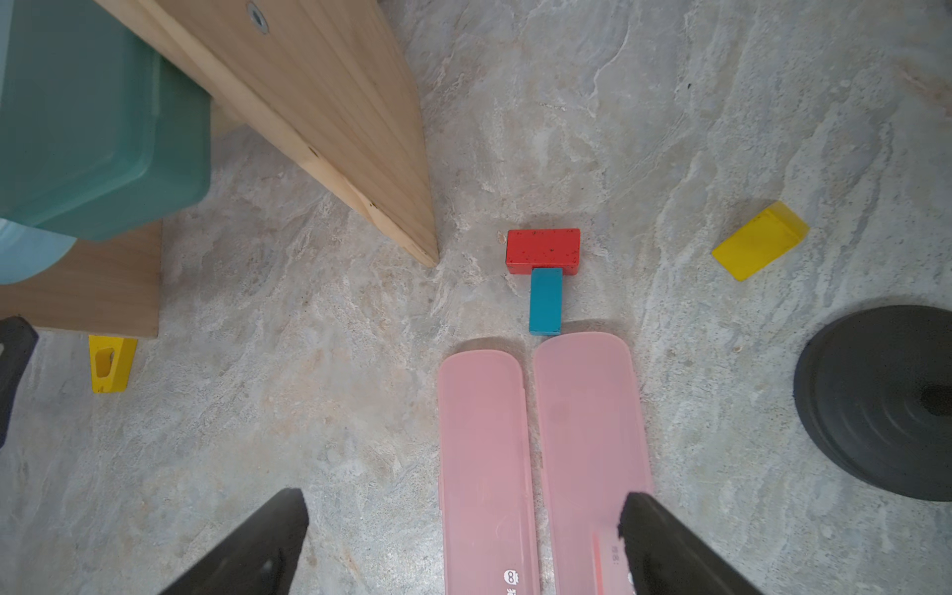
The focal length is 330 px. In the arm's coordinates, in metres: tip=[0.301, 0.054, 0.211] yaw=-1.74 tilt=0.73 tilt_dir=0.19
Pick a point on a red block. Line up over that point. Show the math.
Red block: pixel (537, 249)
Spot straight below the gripper: (535, 426)
Offset right in the image ≈ 0.008 m
Offset up in the image ≈ 0.134 m
Image right, in the arm's axes = (cos(yaw), sin(yaw)) = (cos(-1.74), sin(-1.74)) = (-0.168, -0.986)
Image up, in the arm's axes = (-sin(yaw), cos(yaw)) = (0.986, -0.168)
Move = offset right × image right + offset up × image up = 0.008 × (-0.168, -0.986) + 0.134 × (0.986, -0.168) = (0.131, -0.030) m
New position = tip + move = (0.301, 0.054) + (0.131, -0.030) = (0.432, 0.024) m
Length of the move = √(0.131² + (-0.030)²) = 0.134 m
Already lined up (within 0.02 m)? 0.134 ≥ 0.02, so no
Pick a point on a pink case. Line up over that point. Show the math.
Pink case: pixel (491, 559)
Spot straight below the gripper: (535, 426)
Offset right in the image ≈ -0.040 m
Offset up in the image ≈ -0.100 m
Image right, in the arm's axes = (cos(yaw), sin(yaw)) = (cos(-1.74), sin(-1.74)) = (-0.168, -0.986)
Image up, in the arm's axes = (-sin(yaw), cos(yaw)) = (0.986, -0.168)
Move = offset right × image right + offset up × image up = -0.040 × (-0.168, -0.986) + (-0.100) × (0.986, -0.168) = (-0.092, 0.056) m
New position = tip + move = (0.301, 0.054) + (-0.092, 0.056) = (0.209, 0.110) m
Length of the move = √((-0.092)² + 0.056²) = 0.108 m
Already lined up (within 0.02 m)? 0.108 ≥ 0.02, so no
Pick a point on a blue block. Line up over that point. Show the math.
Blue block: pixel (547, 277)
Spot straight below the gripper: (535, 426)
Offset right in the image ≈ 0.015 m
Offset up in the image ≈ 0.113 m
Image right, in the arm's axes = (cos(yaw), sin(yaw)) = (cos(-1.74), sin(-1.74)) = (-0.168, -0.986)
Image up, in the arm's axes = (-sin(yaw), cos(yaw)) = (0.986, -0.168)
Move = offset right × image right + offset up × image up = 0.015 × (-0.168, -0.986) + 0.113 × (0.986, -0.168) = (0.109, -0.034) m
New position = tip + move = (0.301, 0.054) + (0.109, -0.034) = (0.410, 0.020) m
Length of the move = √(0.109² + (-0.034)²) = 0.114 m
Already lined up (within 0.02 m)? 0.114 ≥ 0.02, so no
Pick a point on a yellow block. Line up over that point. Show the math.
Yellow block: pixel (775, 230)
Spot straight below the gripper: (535, 426)
Offset right in the image ≈ 0.170 m
Offset up in the image ≈ 0.132 m
Image right, in the arm's axes = (cos(yaw), sin(yaw)) = (cos(-1.74), sin(-1.74)) = (-0.168, -0.986)
Image up, in the arm's axes = (-sin(yaw), cos(yaw)) = (0.986, -0.168)
Move = offset right × image right + offset up × image up = 0.170 × (-0.168, -0.986) + 0.132 × (0.986, -0.168) = (0.102, -0.190) m
New position = tip + move = (0.301, 0.054) + (0.102, -0.190) = (0.403, -0.136) m
Length of the move = √(0.102² + (-0.190)²) = 0.216 m
Already lined up (within 0.02 m)? 0.216 ≥ 0.02, so no
